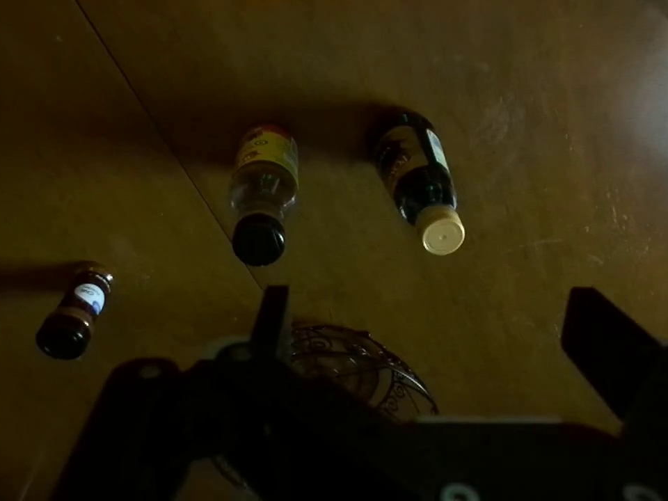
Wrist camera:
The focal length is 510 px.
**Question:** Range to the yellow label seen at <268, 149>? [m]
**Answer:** It's about 0.492 meters away.

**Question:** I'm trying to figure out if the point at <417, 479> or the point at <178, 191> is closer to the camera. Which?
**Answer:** The point at <417, 479> is closer to the camera.

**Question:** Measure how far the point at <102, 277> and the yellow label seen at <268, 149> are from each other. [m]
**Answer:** Somewhere around 0.283 meters.

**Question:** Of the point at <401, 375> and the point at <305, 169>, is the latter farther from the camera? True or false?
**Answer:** false

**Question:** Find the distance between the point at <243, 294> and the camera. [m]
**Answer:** Its depth is about 0.664 meters.

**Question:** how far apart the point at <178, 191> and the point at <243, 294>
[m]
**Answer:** Somewhere around 0.162 meters.

